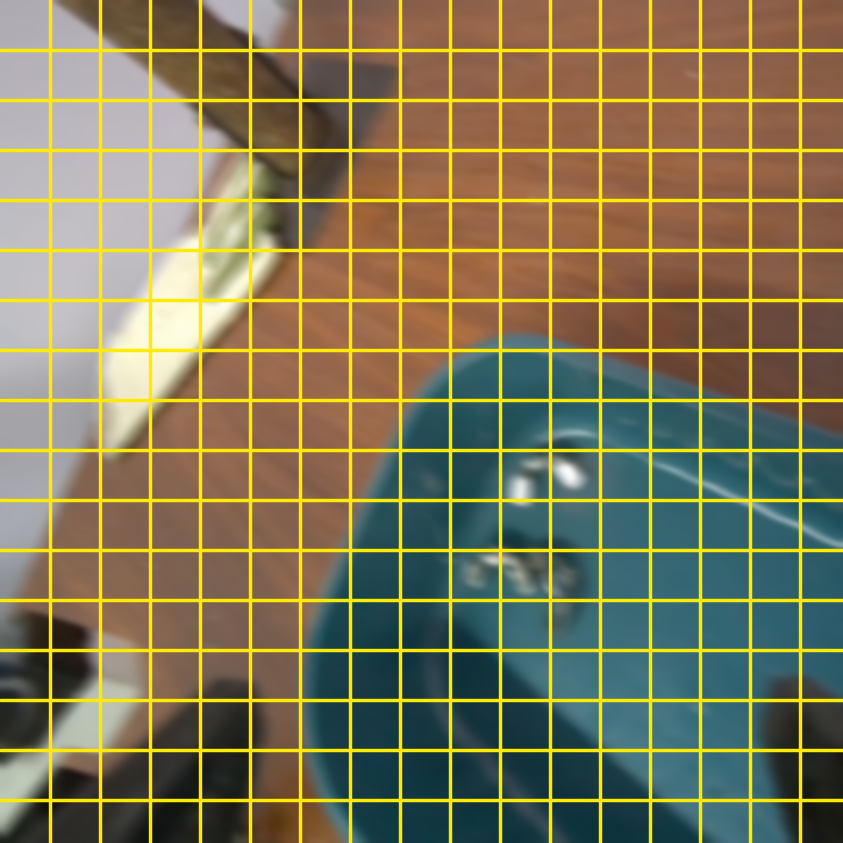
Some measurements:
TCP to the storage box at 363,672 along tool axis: 90 mm.
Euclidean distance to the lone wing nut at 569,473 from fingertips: 146 mm.
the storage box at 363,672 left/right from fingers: 50 mm left.
